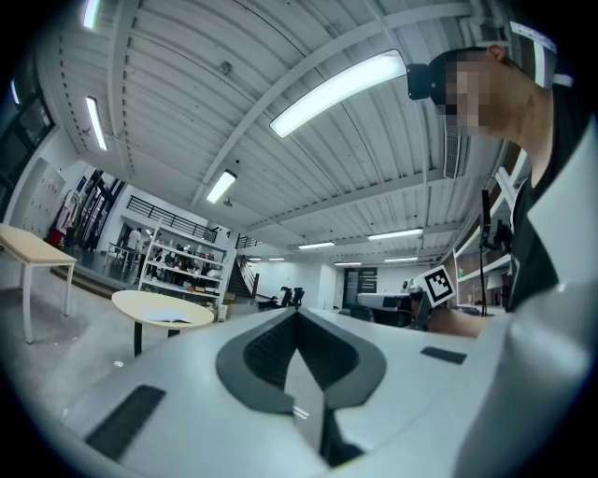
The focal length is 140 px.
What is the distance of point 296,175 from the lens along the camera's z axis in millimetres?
2206

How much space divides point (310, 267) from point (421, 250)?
14.465 ft

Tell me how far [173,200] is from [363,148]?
4507mm

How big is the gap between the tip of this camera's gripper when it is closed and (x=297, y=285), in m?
6.116

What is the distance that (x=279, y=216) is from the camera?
3613 mm

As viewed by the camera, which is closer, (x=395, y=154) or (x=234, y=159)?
(x=395, y=154)

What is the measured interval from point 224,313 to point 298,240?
3.399 m

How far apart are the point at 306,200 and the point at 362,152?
1458 millimetres

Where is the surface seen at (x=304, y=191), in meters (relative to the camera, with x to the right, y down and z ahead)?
(0.125, -0.907, 2.607)

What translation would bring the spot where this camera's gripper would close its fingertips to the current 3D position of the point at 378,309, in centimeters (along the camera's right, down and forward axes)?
(16.0, 9.2, 14.2)

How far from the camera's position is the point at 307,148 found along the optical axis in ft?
5.631

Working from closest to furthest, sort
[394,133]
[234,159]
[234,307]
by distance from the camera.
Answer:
[394,133] < [234,159] < [234,307]

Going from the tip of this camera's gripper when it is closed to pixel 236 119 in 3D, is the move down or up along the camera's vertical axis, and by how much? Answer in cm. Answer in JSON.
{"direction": "up", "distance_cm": 151.9}

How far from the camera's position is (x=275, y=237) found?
209.56 inches

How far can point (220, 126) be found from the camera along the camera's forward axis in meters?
1.416

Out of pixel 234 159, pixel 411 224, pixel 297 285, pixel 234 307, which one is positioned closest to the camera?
pixel 234 159

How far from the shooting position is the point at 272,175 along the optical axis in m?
2.292

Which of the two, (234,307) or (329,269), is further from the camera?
(329,269)

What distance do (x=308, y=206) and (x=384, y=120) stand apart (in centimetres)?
209.3

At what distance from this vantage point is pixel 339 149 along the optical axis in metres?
1.651

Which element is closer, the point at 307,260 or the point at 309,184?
the point at 309,184

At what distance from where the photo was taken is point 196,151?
180.7 cm

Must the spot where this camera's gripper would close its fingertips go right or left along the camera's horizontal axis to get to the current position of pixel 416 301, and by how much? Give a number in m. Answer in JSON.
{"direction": "right", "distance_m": 0.220}

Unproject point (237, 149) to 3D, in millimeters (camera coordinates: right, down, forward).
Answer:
(-884, -1331, 1800)

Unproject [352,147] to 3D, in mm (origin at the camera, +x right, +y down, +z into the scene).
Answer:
(711, -1196, 1568)

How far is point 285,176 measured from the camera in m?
2.288

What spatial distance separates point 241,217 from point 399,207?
13.280 ft
